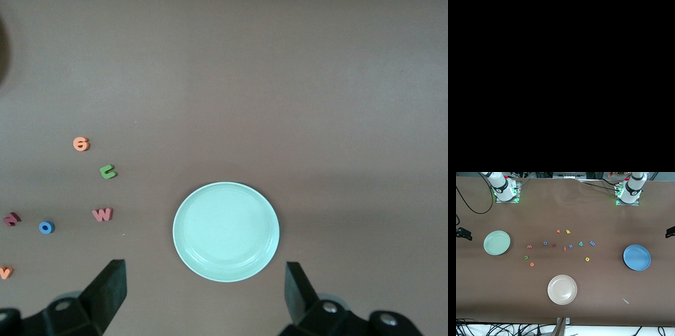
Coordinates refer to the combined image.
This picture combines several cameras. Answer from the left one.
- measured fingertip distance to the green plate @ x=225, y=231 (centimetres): 36
